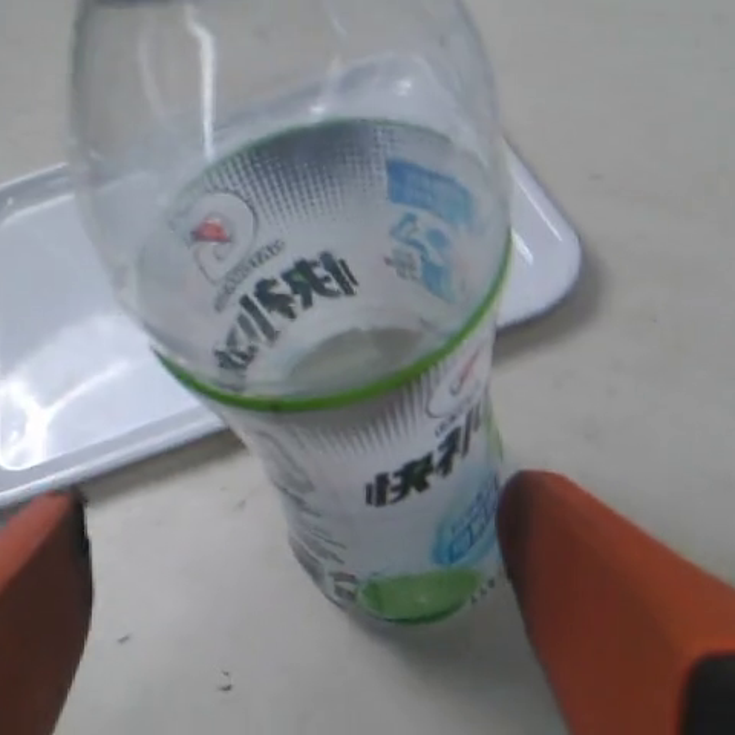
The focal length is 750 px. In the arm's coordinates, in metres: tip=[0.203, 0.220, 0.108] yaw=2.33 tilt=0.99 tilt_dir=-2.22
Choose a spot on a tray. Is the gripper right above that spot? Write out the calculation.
Tray: at (25, 385)
Where the gripper would land: (398, 704)
Gap right in the image ≈ -0.157 m
Gap up in the image ≈ 0.134 m
Image right, in the arm's axes = (cos(yaw), sin(yaw)) = (cos(2.33), sin(2.33)) = (-0.688, 0.725)
Image up, in the arm's axes = (-sin(yaw), cos(yaw)) = (-0.725, -0.688)
Move = gap right · image right + gap up · image up = -0.157 · (-0.688, 0.725) + 0.134 · (-0.725, -0.688) = (0.011, -0.206) m
Target = tip + move = (0.203, 0.220) + (0.011, -0.206) = (0.214, 0.014) m
Length of the move = √(0.011² + (-0.206)²) = 0.206 m
Lined up (within 0.02 m)? 0.206 ≥ 0.02, so no
